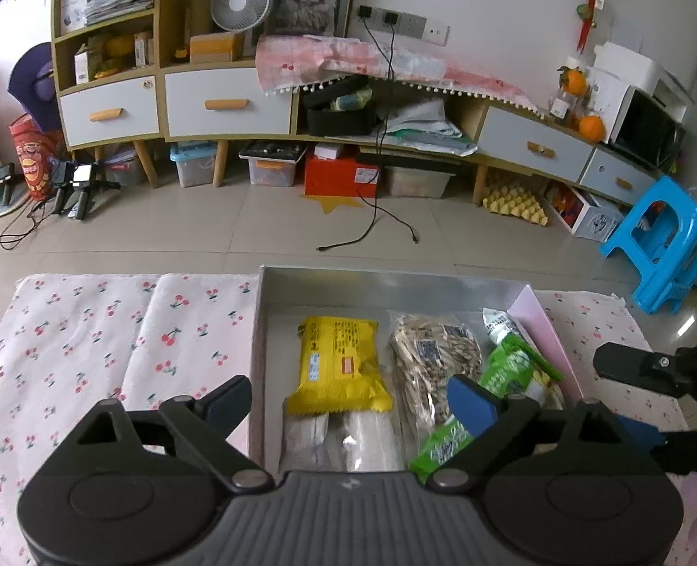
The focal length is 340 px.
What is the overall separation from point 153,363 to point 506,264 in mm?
949

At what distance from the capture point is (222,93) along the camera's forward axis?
0.766 metres

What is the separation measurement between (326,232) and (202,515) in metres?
0.884

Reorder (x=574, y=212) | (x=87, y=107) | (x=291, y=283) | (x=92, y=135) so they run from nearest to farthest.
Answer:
(x=291, y=283) → (x=87, y=107) → (x=92, y=135) → (x=574, y=212)

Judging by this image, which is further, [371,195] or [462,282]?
[371,195]

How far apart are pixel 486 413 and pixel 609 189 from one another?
142.4 centimetres

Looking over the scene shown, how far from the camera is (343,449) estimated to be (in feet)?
0.633

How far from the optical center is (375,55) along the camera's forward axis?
0.775 m

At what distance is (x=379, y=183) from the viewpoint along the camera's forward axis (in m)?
1.088

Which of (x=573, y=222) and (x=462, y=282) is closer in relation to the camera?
(x=462, y=282)

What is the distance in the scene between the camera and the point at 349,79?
30.51 inches

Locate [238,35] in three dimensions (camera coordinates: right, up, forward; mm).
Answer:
(-294, 670, 701)

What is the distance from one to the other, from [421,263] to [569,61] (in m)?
1.015

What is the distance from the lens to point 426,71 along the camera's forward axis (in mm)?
795

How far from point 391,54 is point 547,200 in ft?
3.163

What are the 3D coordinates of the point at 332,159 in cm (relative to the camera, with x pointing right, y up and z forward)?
(-4.8, 36.5, 95.5)

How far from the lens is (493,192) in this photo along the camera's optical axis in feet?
3.792

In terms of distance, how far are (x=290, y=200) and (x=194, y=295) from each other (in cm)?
75.9

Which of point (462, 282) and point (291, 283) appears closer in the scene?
point (291, 283)

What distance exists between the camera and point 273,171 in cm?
98.7

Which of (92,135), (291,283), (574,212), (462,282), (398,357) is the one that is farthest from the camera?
(574,212)

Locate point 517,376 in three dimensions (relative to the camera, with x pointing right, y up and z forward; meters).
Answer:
(0.104, -0.056, 0.186)

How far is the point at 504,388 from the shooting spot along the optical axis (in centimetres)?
18.3
